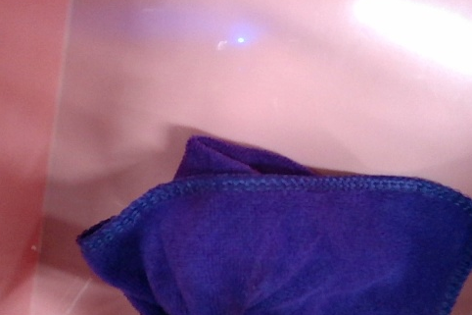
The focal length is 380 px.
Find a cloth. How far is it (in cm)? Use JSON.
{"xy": [312, 252], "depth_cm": 16.1}
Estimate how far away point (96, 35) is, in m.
0.142
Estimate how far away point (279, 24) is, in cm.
13.9
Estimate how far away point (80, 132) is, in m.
0.158
